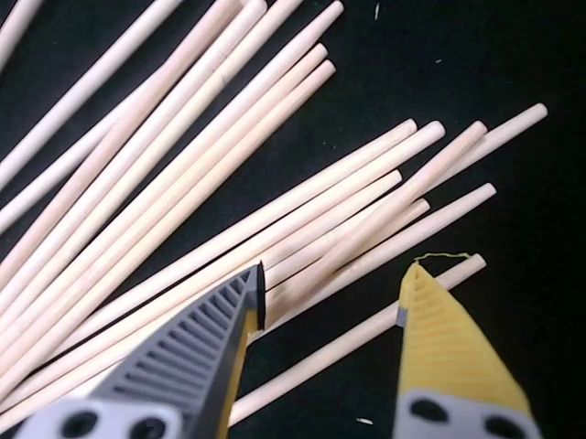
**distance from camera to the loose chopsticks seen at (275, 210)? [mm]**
The camera is 135 mm from the loose chopsticks seen at (275, 210).

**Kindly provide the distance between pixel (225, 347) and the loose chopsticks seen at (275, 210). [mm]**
Roughly 54 mm.

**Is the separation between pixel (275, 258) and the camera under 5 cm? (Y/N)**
N.

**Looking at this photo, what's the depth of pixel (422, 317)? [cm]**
Looks like 10.5 cm.

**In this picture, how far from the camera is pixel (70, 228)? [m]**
About 0.144 m from the camera.

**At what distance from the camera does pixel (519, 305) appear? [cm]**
Its depth is about 12.9 cm.

